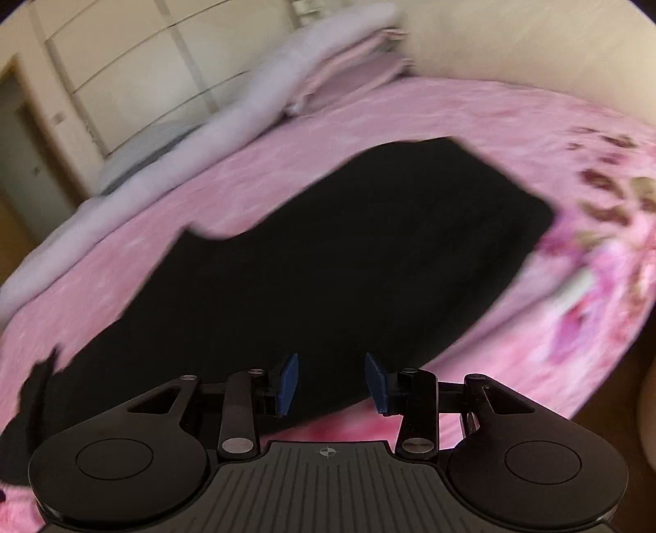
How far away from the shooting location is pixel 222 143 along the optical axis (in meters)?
0.759

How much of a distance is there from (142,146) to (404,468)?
1.101 meters

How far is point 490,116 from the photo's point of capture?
40.9cm

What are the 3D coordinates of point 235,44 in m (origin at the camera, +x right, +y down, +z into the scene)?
(-0.650, -1.685, 1.556)

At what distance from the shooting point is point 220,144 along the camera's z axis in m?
0.759

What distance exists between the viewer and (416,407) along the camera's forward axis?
0.075 m

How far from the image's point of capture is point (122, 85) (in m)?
1.417

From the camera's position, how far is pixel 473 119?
1.383ft

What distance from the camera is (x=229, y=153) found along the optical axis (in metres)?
0.794

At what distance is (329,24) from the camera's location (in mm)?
649

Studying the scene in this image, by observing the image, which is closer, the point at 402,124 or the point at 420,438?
the point at 420,438

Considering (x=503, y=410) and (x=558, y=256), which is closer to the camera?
(x=503, y=410)

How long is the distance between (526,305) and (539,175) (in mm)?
179

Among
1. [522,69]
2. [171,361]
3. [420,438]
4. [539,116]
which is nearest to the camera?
[420,438]

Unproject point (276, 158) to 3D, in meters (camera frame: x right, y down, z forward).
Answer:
(-0.115, -0.283, 0.623)

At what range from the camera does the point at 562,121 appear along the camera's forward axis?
12.48 inches

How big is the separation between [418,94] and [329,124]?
245 millimetres

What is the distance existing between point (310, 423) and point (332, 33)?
93.7 cm

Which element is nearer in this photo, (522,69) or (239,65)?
(522,69)

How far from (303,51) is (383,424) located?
0.898 metres

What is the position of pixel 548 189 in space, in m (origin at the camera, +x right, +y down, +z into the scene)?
(0.218, -0.098, 0.238)

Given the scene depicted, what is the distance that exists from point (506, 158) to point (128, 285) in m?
0.611

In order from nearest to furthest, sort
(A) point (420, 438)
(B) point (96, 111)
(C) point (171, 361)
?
(A) point (420, 438) → (C) point (171, 361) → (B) point (96, 111)
